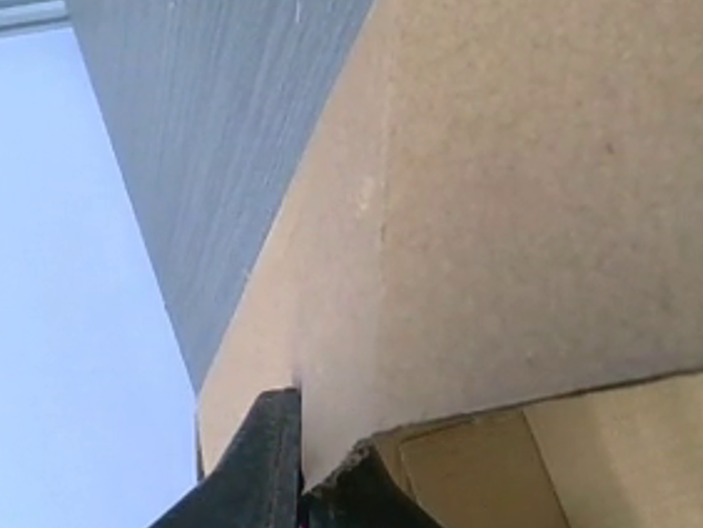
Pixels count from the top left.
Work out how far the box at (646, 88) is from the camera's viewpoint. It may not be in the frame, in which case answer 'None'.
7 centimeters
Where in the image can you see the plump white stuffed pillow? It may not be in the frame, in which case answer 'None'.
None
